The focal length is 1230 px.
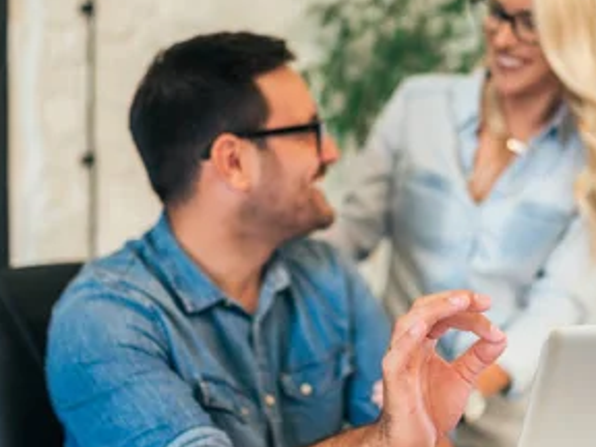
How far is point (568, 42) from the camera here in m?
2.31

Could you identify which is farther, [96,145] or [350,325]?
[96,145]

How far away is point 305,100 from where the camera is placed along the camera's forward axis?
1890 millimetres

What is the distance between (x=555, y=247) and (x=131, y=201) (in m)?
1.14

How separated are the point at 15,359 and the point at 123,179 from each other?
4.72 feet

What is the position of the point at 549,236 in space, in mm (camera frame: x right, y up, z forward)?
(499, -26, 2414)

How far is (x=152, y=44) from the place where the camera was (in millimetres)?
3170

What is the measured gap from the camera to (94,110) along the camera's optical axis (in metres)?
3.02

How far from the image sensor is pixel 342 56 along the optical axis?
3.48 meters

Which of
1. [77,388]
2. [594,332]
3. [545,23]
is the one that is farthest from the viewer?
[545,23]

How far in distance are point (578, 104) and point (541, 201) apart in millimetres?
202

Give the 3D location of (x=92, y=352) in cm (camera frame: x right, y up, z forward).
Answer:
(-25, -16, 155)

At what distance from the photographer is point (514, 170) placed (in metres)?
2.41

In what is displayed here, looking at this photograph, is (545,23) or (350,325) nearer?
(350,325)

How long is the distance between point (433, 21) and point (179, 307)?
2072 millimetres

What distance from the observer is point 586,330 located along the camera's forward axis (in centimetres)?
107

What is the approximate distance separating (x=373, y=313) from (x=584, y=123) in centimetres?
66

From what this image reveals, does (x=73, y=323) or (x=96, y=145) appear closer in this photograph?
(x=73, y=323)

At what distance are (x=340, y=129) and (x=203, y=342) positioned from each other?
1.77m

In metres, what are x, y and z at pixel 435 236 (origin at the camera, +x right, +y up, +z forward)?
(0.28, -0.03, 2.45)

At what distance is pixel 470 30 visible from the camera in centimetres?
349

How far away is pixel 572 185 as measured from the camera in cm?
239

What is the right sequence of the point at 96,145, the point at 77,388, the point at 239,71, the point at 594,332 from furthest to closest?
the point at 96,145
the point at 239,71
the point at 77,388
the point at 594,332
